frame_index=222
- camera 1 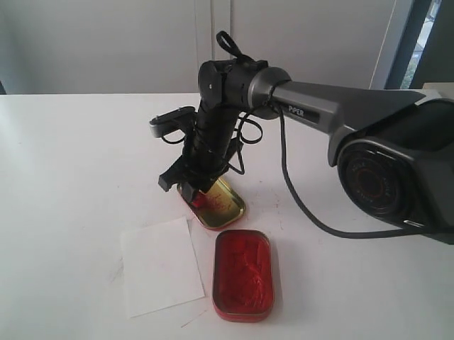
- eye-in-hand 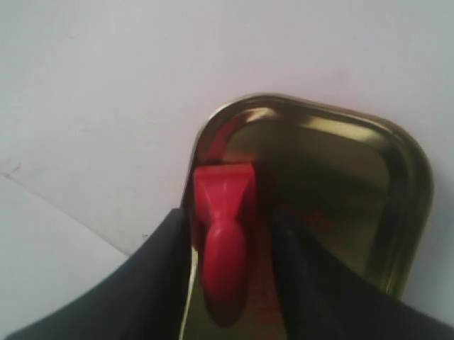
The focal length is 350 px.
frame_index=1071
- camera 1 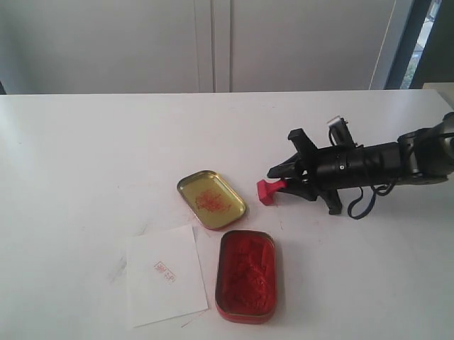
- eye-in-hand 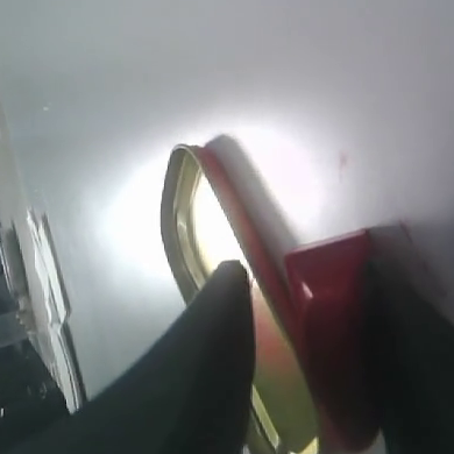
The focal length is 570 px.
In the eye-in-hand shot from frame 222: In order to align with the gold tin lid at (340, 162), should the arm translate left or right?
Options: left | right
right
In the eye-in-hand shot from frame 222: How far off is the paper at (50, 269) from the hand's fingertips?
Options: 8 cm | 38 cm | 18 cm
8 cm
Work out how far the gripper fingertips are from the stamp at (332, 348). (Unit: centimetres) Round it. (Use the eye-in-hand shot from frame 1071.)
2 cm
